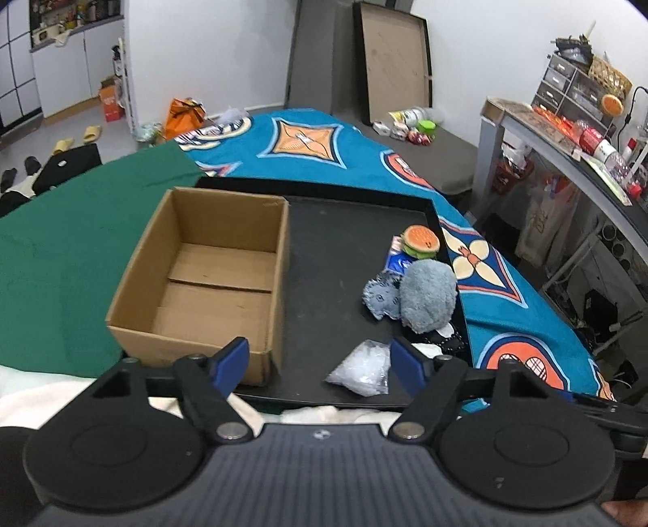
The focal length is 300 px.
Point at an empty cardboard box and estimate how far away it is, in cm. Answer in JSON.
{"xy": [211, 280], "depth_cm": 37.6}
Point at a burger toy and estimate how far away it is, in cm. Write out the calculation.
Location: (421, 241)
Edges: (401, 235), (439, 249)
Apparent size = √((439 - 401)² + (249 - 235)²) = 40 px
Real size ≈ 5.9 cm
Distance = focal length · real size / apparent size = 300 · 5.9 / 40 = 44.2 cm
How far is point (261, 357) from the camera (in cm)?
23.7
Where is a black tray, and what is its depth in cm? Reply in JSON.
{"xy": [336, 260], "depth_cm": 44.6}
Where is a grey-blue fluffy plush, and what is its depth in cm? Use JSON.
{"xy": [427, 300], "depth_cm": 34.4}
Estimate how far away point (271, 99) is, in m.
1.647
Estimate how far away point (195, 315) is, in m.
0.346
